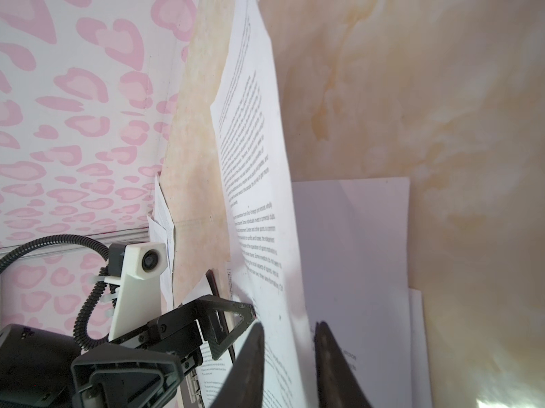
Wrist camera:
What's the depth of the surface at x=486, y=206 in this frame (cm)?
That's 8.1 cm.
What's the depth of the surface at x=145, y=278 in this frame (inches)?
9.2 in.
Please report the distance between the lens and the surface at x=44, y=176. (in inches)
Estimated at 20.9 in.
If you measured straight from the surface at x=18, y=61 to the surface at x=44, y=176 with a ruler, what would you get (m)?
Straight line: 0.282 m.
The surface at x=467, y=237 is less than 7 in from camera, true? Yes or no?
Yes.
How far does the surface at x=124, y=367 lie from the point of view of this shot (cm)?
I'd estimate 17.2 cm.
